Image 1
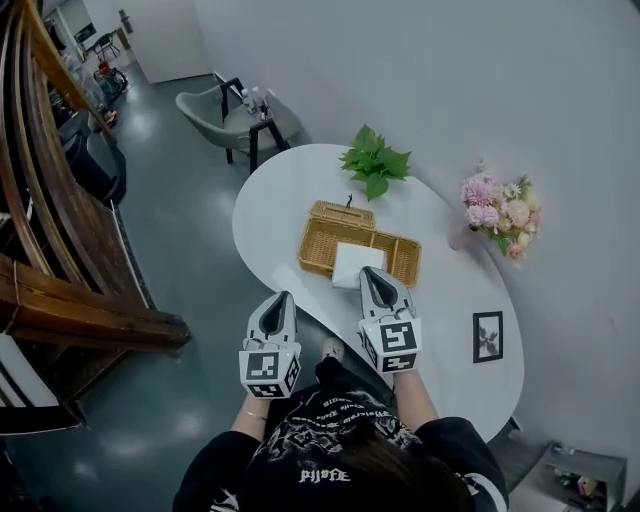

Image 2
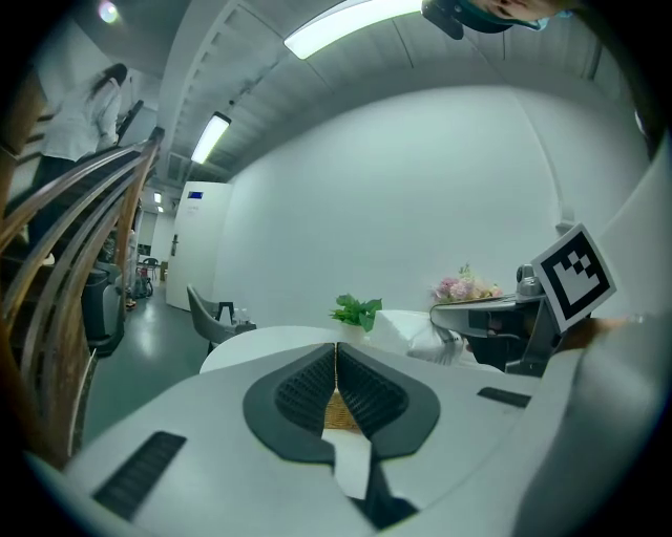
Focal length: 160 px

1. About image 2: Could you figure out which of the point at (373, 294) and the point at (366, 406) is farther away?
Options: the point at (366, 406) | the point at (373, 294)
the point at (373, 294)
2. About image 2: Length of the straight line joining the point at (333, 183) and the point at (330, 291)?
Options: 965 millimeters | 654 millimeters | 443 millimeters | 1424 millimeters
654 millimeters
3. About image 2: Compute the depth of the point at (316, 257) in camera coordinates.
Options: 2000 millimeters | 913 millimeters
913 millimeters
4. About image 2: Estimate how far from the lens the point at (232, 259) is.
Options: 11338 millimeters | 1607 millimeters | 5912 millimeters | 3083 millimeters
1607 millimeters
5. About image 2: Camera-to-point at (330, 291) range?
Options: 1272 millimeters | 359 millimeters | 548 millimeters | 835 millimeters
835 millimeters
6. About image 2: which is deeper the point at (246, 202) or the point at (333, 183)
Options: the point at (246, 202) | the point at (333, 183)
the point at (246, 202)
